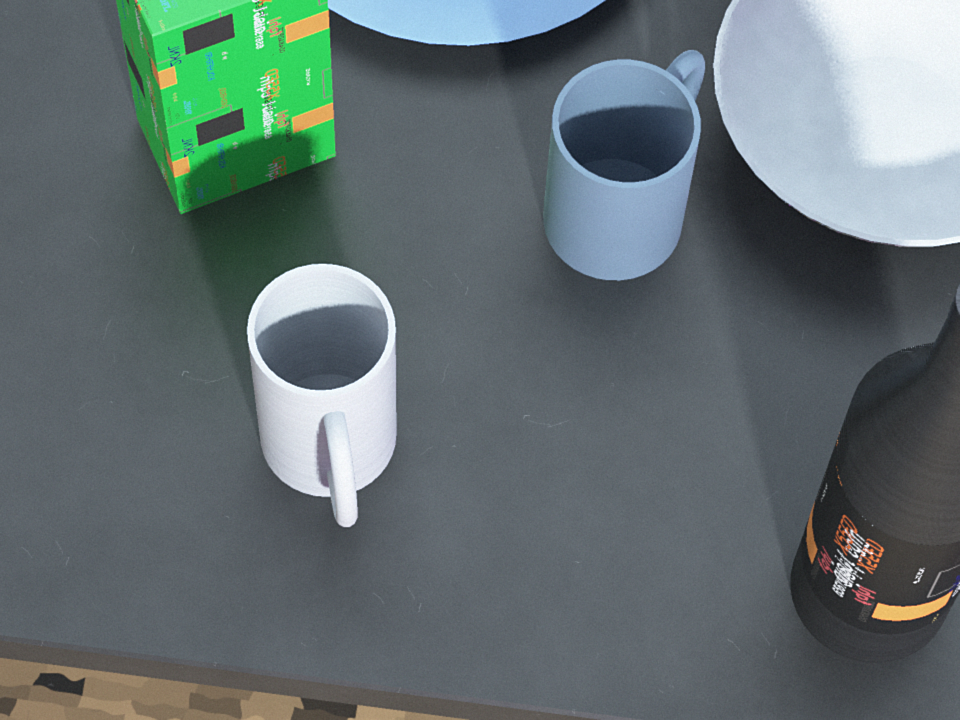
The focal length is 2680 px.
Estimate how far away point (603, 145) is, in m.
1.35
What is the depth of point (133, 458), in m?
1.29
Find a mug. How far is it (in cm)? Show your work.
Pixel: (325, 351)
Endpoints: (255, 395), (395, 395)
Apparent span = 395 - 255 = 140 px
Real span ~ 6.4 cm
Depth = focal length * real span / apparent span = 2680 * 6.4 / 140 = 122.5 cm
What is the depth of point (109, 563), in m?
1.27
